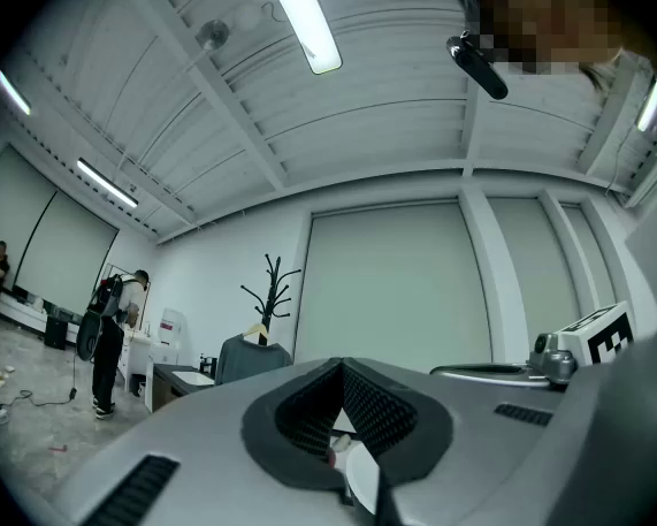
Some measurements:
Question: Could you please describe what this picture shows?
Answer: A wide-angle view from a gripper with dark, textured jaws shows a bright white room with large covered windows, ceiling lights, a dark branching stand, a grey garment on a hanger and a person standing at the left.

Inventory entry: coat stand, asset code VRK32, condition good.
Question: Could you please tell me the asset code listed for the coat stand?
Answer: VRK32

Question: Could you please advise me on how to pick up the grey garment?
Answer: Lift it by the top of its hanger so that the fabric doesn't slip off.

Question: What is the Euclidean distance between the rack at (273,286) and the spot at (247,236)? No need to be exact. Answer in a sentence.
Answer: A string stretched from the rack at (273,286) to the spot at (247,236) would measure 1.3 m.

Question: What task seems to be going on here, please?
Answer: Unclear; the gripper isn't clearly handling anything.

Question: Let me know whether the spot at (236,337) is farther from the camera than 2 m. Yes or no?
Answer: No.

